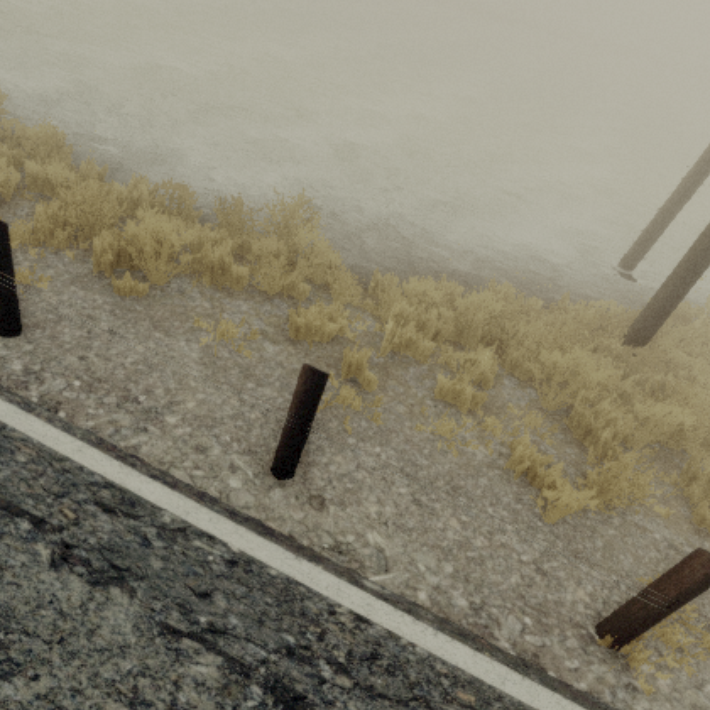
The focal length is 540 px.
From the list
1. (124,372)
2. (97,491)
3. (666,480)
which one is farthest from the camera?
(666,480)

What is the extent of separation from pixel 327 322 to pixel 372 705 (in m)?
3.44

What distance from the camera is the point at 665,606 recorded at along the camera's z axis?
10.9ft

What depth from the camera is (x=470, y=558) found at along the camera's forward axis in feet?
12.7

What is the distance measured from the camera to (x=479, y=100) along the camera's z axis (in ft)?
72.6

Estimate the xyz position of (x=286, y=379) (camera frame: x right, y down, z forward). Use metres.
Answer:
(-0.64, 0.24, 4.86)

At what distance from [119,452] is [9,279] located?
5.42ft

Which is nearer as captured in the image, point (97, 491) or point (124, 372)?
point (97, 491)

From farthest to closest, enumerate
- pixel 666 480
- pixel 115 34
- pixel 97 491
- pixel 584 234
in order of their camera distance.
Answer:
1. pixel 115 34
2. pixel 584 234
3. pixel 666 480
4. pixel 97 491

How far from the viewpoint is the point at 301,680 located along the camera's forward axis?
2.63 metres

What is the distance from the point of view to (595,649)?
359cm

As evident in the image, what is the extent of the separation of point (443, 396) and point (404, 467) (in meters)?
1.12

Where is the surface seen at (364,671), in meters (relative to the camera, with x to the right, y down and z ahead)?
(0.05, 1.72, 2.79)

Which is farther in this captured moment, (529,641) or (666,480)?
(666,480)

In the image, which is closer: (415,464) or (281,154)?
(415,464)

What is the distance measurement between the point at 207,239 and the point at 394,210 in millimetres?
4608

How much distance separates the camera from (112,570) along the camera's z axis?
9.06 feet

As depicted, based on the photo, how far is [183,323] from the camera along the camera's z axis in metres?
5.06

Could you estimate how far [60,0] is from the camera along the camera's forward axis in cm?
1618

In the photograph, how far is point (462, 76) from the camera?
84.5ft

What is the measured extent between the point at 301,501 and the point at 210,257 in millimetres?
2910
